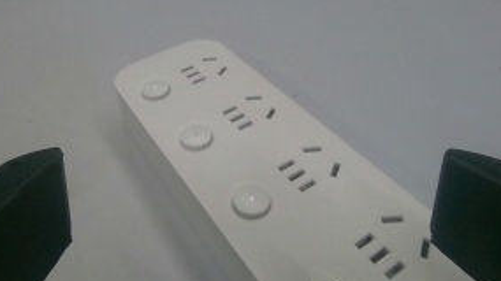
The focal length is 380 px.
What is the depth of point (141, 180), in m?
0.20
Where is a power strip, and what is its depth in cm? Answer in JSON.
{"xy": [312, 229], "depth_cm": 13.4}
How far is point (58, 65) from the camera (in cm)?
27.7
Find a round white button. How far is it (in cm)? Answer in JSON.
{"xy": [252, 201], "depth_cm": 14.3}
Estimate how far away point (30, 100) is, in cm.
25.0
